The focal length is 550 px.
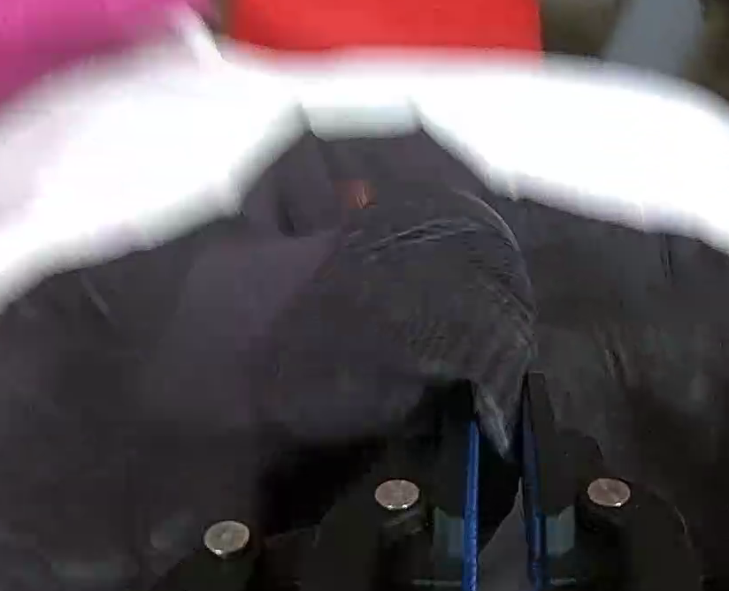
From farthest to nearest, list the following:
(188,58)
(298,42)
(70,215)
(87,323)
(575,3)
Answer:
(575,3) → (298,42) → (188,58) → (70,215) → (87,323)

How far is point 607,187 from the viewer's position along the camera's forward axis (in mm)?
434

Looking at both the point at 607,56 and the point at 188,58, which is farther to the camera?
the point at 607,56

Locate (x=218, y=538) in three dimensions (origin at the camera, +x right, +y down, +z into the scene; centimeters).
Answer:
(-2.2, 3.4, 6.9)

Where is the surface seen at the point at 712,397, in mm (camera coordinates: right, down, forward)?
(192, 62, 257)

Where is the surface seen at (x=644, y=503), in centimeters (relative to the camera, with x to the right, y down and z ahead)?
(3.7, 3.0, 6.5)

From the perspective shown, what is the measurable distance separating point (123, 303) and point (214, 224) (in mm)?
86

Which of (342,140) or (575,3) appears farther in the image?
(575,3)

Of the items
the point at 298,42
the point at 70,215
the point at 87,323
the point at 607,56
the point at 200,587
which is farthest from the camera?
the point at 607,56

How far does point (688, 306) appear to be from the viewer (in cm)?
29.9

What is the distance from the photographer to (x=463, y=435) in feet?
0.295

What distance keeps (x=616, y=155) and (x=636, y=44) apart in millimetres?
580

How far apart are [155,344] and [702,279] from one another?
344 millimetres

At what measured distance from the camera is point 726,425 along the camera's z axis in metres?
0.244

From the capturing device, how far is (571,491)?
0.072 m

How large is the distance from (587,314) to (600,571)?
0.268 metres

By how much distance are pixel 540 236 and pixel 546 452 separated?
29.0 centimetres

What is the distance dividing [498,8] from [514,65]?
0.079m

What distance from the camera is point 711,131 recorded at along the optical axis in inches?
20.83

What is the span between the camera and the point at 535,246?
344 millimetres

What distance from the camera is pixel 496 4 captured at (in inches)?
23.22

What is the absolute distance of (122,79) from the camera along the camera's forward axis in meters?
0.414
